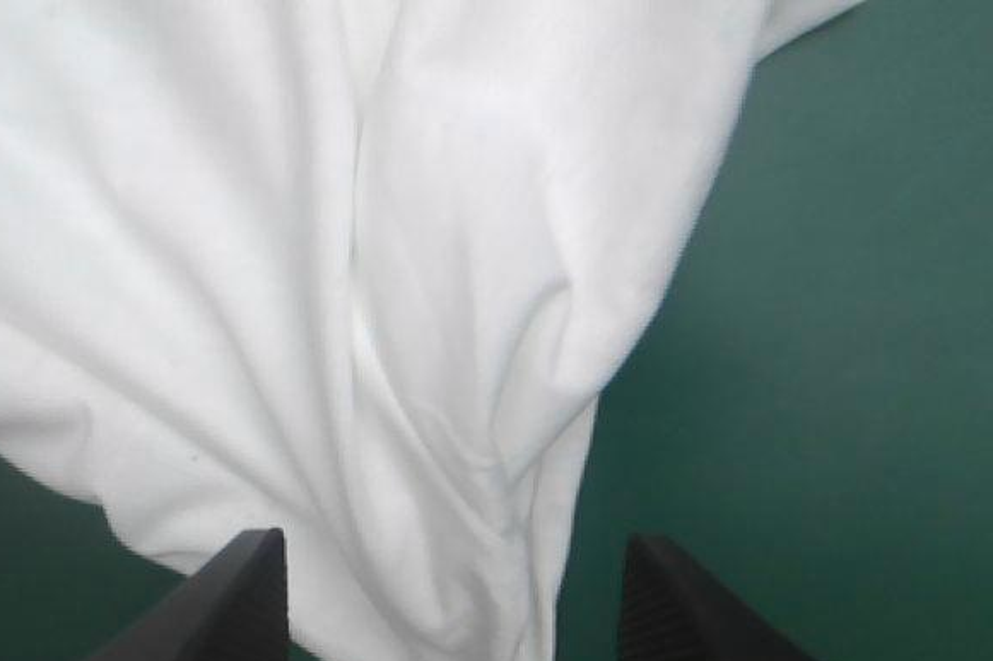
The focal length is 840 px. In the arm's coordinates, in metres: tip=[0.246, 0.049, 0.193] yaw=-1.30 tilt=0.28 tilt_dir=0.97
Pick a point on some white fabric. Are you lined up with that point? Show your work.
White fabric: at (306, 265)
Going straight down, the gripper lands at: (511, 458)
Gap right in the picture ≈ -0.055 m
Gap up in the picture ≈ 0.043 m
Picture right, in the arm's axes = (cos(yaw), sin(yaw)) = (cos(-1.30), sin(-1.30)) = (0.267, -0.964)
Picture up, in the arm's axes = (-sin(yaw), cos(yaw)) = (0.964, 0.267)
Move = gap right * picture right + gap up * picture up = -0.055 * (0.267, -0.964) + 0.043 * (0.964, 0.267) = (0.027, 0.065) m
Goal = tip + move = (0.246, 0.049) + (0.027, 0.065) = (0.273, 0.114) m
Distance to move = sqrt(0.027^2 + 0.065^2) = 0.070 m
Lined up (within 0.02 m)? 0.070 >= 0.02, so no
